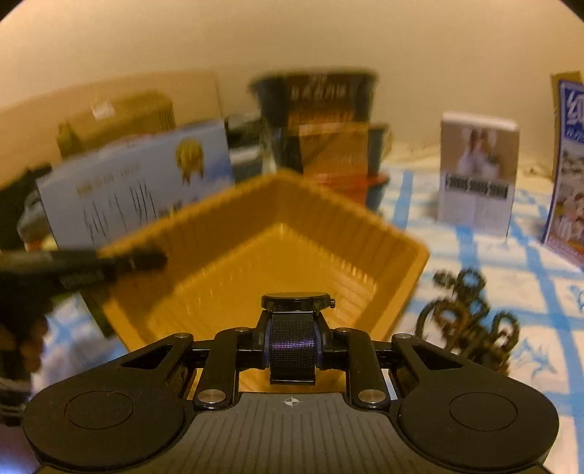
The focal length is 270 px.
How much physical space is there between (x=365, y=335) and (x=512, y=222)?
1.696 feet

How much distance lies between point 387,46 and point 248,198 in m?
1.12

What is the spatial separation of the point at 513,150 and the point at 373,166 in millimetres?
239

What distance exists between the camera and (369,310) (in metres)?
0.26

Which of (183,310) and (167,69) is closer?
(183,310)

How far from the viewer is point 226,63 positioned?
122.9 cm

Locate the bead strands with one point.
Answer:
[471, 314]

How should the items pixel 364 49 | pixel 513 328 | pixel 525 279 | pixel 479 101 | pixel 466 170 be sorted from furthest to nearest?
1. pixel 364 49
2. pixel 479 101
3. pixel 466 170
4. pixel 525 279
5. pixel 513 328

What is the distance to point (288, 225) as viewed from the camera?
14.05 inches

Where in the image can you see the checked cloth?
[540, 277]

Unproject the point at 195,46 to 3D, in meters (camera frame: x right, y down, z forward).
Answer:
(-0.533, -1.151, 1.137)

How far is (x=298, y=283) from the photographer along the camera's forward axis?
0.30 m

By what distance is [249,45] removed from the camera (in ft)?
3.69

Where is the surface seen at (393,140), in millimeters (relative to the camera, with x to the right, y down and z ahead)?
(470, -515, 1115)

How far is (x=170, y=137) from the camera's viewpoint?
30.5cm

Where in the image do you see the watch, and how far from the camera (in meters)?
[292, 337], 0.099 meters

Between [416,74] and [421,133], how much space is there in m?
0.28

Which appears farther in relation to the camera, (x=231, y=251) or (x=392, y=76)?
(x=392, y=76)

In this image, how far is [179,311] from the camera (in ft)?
0.82

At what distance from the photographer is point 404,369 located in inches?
2.81
